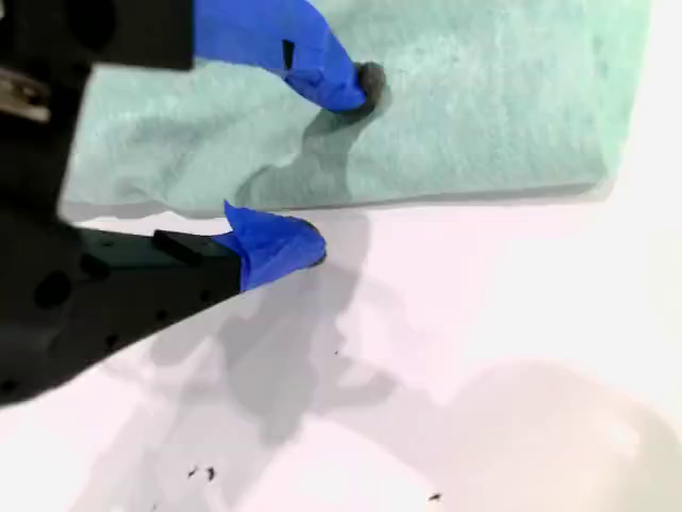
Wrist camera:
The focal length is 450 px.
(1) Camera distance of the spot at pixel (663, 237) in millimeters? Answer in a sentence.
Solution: The depth is 110 mm.
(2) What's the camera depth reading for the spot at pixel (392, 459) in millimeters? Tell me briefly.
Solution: 128 mm.
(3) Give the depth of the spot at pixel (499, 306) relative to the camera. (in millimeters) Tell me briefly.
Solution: Estimated at 122 mm.
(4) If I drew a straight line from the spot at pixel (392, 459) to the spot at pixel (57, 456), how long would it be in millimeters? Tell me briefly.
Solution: Around 146 mm, point to point.
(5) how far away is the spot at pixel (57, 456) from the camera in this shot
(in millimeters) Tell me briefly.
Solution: Somewhere near 188 mm.
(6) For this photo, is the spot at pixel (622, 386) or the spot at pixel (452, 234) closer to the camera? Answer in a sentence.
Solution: The spot at pixel (622, 386) is closer to the camera.
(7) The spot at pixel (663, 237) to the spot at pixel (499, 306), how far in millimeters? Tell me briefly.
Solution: About 41 mm.
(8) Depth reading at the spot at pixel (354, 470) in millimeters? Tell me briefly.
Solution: 132 mm or so.
